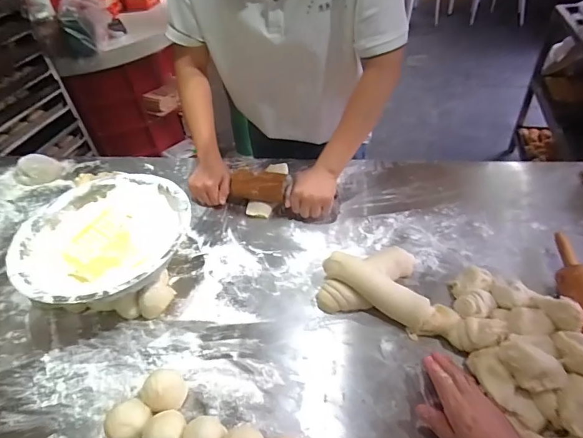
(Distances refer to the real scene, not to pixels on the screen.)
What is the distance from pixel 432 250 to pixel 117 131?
1762 mm

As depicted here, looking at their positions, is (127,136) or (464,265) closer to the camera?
(464,265)

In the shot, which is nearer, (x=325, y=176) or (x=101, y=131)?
(x=325, y=176)

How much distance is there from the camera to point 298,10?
71.2 cm

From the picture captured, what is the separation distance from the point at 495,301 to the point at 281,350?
0.335 metres

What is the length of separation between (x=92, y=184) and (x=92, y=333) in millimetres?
275

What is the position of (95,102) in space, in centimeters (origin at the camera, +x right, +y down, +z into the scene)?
(-93.2, -55.2, 182.2)

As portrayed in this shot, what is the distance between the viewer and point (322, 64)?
2.552 feet

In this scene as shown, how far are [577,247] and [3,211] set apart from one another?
3.947ft

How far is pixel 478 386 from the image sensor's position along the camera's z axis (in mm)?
485

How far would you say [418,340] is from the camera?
578 millimetres

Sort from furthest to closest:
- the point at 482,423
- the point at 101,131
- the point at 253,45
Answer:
the point at 101,131 > the point at 253,45 > the point at 482,423

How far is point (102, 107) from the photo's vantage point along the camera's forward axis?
1.849m

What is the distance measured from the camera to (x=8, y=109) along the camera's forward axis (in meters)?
1.533

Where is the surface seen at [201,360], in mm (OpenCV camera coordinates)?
(-138, 215, 587)

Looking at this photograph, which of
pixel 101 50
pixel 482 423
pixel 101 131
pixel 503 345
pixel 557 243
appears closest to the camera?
pixel 482 423

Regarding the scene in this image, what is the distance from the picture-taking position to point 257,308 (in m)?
0.646

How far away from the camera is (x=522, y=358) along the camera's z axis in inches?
18.39

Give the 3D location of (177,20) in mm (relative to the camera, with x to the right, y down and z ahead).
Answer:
(-238, -413, 799)

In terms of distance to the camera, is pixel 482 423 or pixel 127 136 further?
pixel 127 136

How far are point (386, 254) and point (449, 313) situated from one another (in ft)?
0.440

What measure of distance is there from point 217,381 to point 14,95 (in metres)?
1.601

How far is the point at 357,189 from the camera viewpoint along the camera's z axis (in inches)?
33.68
